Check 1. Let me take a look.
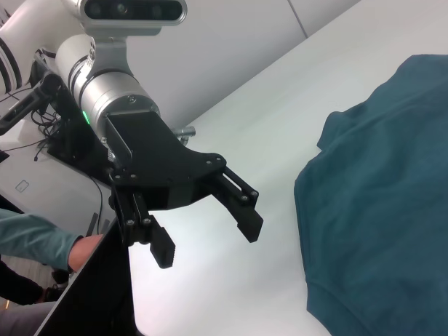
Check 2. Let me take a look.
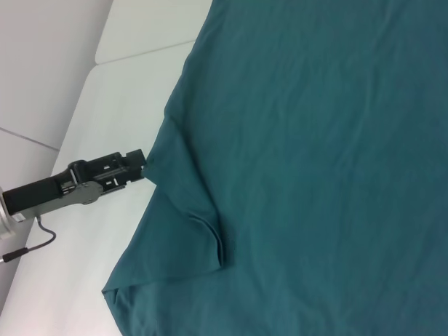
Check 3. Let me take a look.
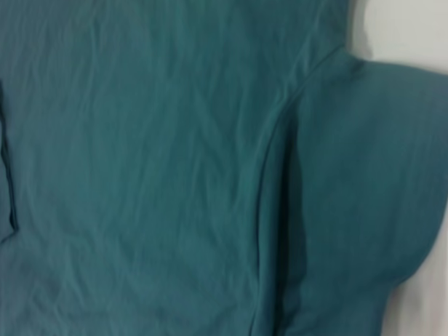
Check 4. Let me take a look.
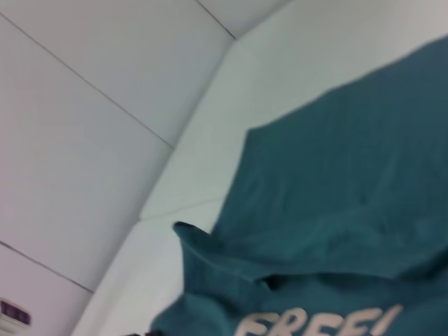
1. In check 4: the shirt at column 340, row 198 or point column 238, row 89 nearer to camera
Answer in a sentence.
The shirt at column 340, row 198 is nearer.
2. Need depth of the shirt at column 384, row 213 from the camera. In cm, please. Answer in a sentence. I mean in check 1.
That's 38.5 cm.
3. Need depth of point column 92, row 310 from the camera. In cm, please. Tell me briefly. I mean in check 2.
Somewhere near 55.1 cm.
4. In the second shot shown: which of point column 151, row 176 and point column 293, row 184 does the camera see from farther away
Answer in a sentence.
Point column 151, row 176 is farther.
